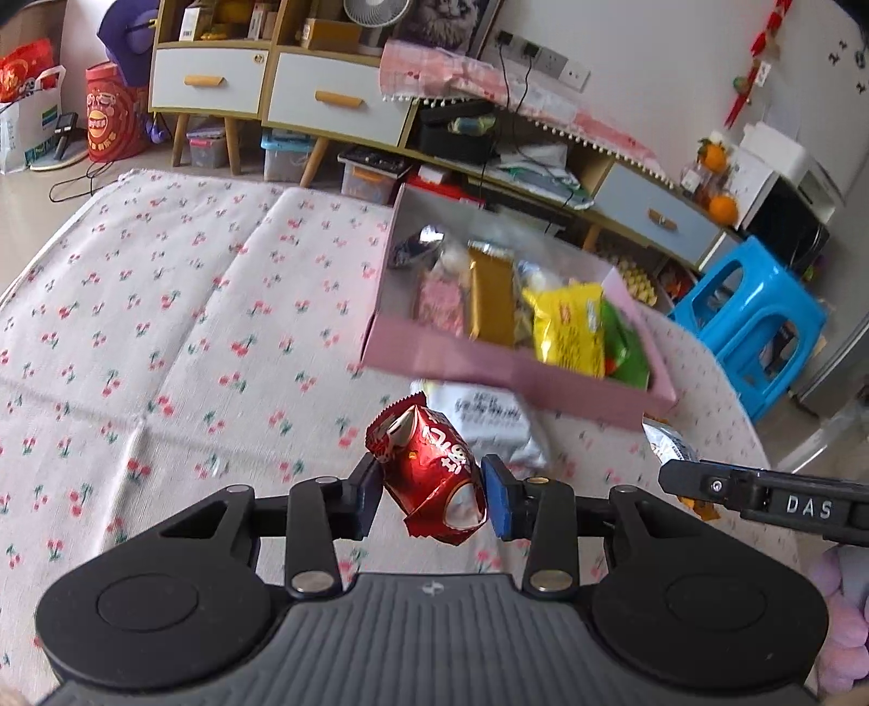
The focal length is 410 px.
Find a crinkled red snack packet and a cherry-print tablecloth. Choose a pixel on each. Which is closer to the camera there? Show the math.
Crinkled red snack packet: at (429, 476), depth ~ 13.5 cm
Cherry-print tablecloth: at (163, 326), depth ~ 22.6 cm
Depths: 13.5 < 22.6
Answer: crinkled red snack packet
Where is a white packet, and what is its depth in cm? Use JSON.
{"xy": [489, 418], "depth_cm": 23.3}
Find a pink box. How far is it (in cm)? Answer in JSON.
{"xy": [516, 375], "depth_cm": 26.1}
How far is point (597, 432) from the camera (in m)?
0.294
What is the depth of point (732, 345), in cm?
81.2
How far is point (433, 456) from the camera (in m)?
0.138
